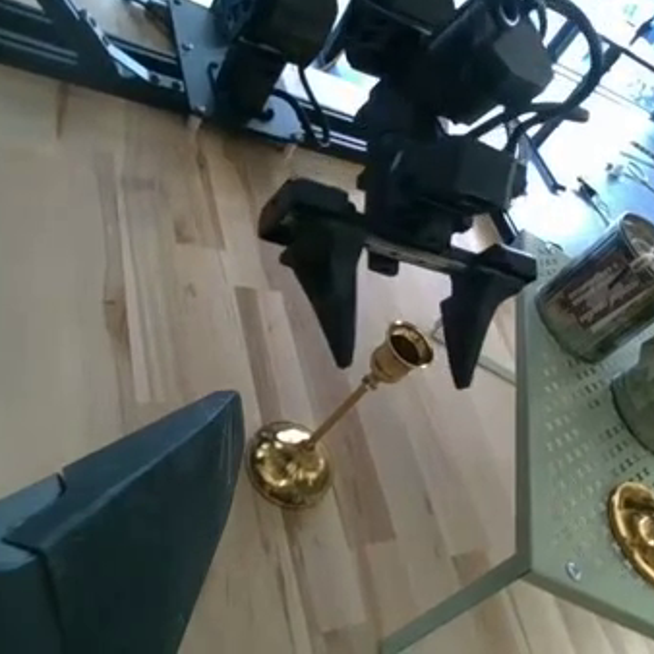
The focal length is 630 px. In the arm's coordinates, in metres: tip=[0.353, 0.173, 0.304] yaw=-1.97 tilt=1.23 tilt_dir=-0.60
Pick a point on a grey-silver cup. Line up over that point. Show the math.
Grey-silver cup: pixel (625, 279)
Where the gripper would land: below the image
Error right in the image ≈ 0.209 m
Error up in the image ≈ 0.259 m
Image right, in the arm's axes = (cos(yaw), sin(yaw)) = (cos(-1.97), sin(-1.97)) = (-0.389, -0.921)
Image up, in the arm's axes = (-sin(yaw), cos(yaw)) = (0.921, -0.389)
Move = error right × image right + error up × image up = 0.209 × (-0.389, -0.921) + 0.259 × (0.921, -0.389) = (0.157, -0.293) m
Target = tip + move = (0.353, 0.173) + (0.157, -0.293) = (0.510, -0.120) m
Length of the move = √(0.157² + (-0.293)²) = 0.332 m
Lined up before moving (within 0.02 m)? 0.332 ≥ 0.02, so no
